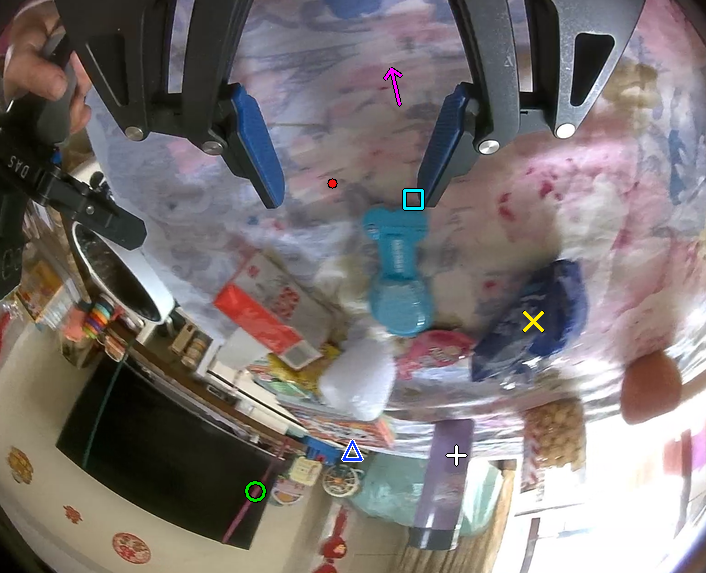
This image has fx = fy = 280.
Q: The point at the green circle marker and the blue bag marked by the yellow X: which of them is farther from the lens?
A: the point at the green circle marker
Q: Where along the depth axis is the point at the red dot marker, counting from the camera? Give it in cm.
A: ~15.3 centimetres
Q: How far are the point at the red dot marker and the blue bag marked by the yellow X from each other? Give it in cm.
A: ~13.5 centimetres
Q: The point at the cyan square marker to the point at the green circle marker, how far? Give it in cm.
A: ~160.4 centimetres
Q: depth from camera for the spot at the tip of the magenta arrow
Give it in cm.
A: ~10.0 centimetres
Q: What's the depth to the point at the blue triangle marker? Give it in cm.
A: ~154.4 centimetres
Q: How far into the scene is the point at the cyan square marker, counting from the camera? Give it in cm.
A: ~14.6 centimetres
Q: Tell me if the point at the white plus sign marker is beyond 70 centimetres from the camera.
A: nope
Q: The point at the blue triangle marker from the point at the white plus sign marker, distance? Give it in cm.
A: ~148.1 centimetres
